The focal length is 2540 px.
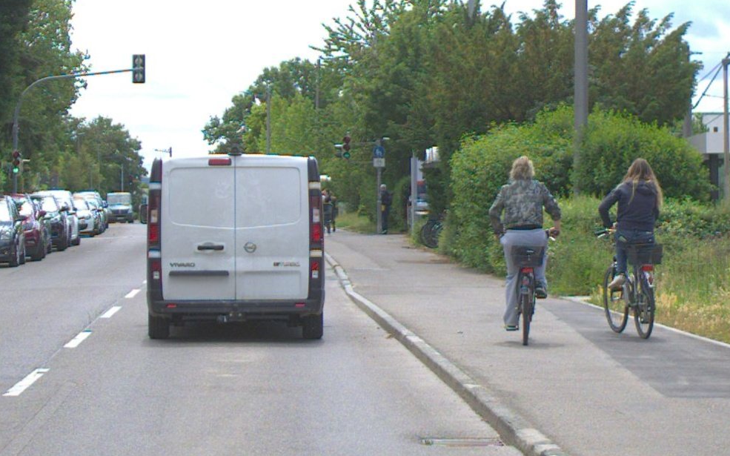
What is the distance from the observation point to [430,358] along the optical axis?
24.5 metres

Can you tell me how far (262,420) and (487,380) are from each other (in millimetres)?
2876

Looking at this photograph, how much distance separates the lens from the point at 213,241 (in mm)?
25366

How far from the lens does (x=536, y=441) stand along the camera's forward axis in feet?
51.3

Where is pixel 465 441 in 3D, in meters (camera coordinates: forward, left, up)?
(16.46, -0.65, -1.37)

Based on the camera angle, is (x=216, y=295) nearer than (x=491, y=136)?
Yes

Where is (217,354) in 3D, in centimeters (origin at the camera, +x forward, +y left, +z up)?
(2516, 146, -124)

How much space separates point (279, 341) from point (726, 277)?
345 inches

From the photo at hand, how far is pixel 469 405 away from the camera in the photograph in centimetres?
1915

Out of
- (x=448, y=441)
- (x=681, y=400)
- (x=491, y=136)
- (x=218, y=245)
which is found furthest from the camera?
(x=491, y=136)

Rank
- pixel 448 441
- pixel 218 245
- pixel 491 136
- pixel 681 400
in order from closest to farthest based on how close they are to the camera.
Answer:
pixel 448 441
pixel 681 400
pixel 218 245
pixel 491 136

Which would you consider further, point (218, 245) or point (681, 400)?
point (218, 245)

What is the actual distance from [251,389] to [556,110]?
36.2 meters

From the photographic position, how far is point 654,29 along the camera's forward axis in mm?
58572

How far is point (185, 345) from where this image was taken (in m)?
25.9

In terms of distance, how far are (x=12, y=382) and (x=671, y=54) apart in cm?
3871

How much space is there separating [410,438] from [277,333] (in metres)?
12.0

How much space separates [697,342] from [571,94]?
31.0 metres

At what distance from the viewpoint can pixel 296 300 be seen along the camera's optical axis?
25.4m

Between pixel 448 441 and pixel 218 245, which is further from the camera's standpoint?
pixel 218 245

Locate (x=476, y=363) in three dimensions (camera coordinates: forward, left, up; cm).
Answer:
(2255, -99, -120)

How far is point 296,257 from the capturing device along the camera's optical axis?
25413mm

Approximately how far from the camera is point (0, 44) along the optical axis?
260ft
